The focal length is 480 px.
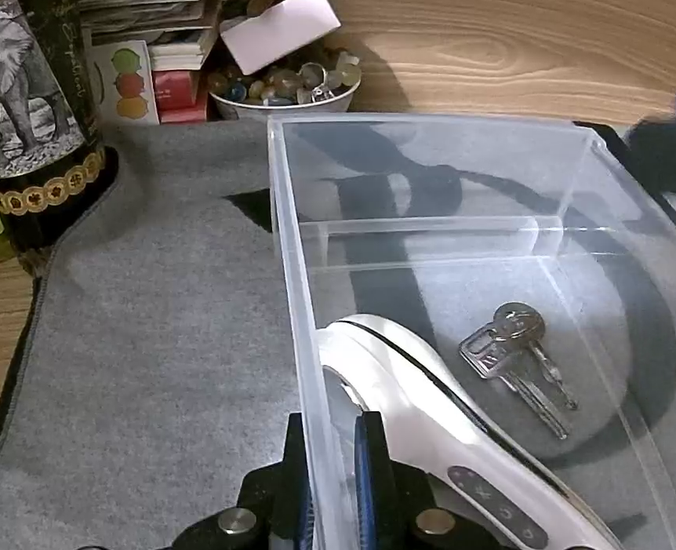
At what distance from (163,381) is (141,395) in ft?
0.04

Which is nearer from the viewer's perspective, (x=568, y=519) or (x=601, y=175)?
(x=568, y=519)

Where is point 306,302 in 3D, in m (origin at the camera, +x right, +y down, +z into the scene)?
(-0.008, 0.007, 0.124)

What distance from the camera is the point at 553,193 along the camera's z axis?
0.777 ft

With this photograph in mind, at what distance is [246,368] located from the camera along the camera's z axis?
0.20 meters

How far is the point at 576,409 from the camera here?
187mm

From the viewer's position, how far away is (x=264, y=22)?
27.9cm

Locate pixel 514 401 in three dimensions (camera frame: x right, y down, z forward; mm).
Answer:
(75, 53, 189)

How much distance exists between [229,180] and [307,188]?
8.2cm

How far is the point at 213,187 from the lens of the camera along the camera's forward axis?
27.1 cm

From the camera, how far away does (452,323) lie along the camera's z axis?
21.8 cm

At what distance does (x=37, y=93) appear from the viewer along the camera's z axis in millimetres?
172

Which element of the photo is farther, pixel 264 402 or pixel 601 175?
pixel 601 175

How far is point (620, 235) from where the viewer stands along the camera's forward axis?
0.658ft

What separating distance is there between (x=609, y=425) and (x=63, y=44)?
0.30 m

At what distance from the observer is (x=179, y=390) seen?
0.18m

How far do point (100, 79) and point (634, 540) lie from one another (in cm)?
35.6

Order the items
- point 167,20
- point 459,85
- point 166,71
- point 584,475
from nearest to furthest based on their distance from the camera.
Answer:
point 584,475 → point 167,20 → point 166,71 → point 459,85

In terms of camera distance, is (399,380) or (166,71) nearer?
(399,380)

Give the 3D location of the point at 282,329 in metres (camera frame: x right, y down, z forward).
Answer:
(-0.024, 0.024, 0.211)

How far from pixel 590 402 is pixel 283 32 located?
0.28 metres

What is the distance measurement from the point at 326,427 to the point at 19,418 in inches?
5.96

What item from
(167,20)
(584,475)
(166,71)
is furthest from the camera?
(166,71)
